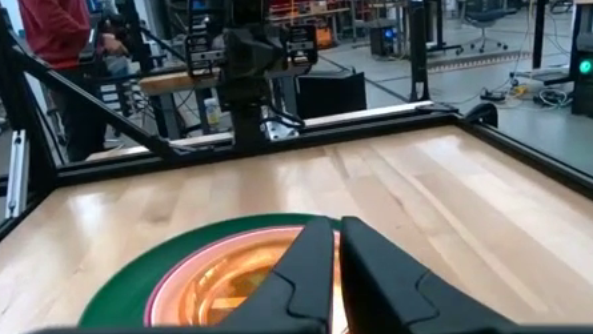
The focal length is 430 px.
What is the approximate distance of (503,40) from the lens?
5.202 m

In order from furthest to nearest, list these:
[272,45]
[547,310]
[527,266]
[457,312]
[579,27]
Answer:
[579,27] > [272,45] > [527,266] > [547,310] > [457,312]

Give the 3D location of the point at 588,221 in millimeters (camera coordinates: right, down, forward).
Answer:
(294, 55, 434)

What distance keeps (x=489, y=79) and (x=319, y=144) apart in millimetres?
4689

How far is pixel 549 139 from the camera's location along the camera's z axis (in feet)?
11.284

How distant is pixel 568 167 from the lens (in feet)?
1.721

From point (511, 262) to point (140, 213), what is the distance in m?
0.465

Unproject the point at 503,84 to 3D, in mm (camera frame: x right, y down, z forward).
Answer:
(2227, -889, 4686)

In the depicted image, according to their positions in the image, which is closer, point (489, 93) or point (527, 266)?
point (527, 266)

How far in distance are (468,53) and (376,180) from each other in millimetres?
5054

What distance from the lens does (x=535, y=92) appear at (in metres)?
4.439

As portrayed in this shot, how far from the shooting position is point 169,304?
33.0 centimetres

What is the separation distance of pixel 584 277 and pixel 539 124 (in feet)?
13.109

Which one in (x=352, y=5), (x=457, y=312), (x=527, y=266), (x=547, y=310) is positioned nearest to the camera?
(x=457, y=312)

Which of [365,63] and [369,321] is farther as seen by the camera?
[365,63]

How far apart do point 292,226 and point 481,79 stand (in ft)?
16.471

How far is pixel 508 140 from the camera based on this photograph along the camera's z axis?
25.33 inches

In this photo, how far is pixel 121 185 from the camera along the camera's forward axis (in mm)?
724

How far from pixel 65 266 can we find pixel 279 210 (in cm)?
25.6

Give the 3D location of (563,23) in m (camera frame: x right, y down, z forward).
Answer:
(3.173, -1.712, 5.177)

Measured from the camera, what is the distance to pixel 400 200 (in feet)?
1.752

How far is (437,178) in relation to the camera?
22.87 inches

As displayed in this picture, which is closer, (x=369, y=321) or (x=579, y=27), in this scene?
(x=369, y=321)
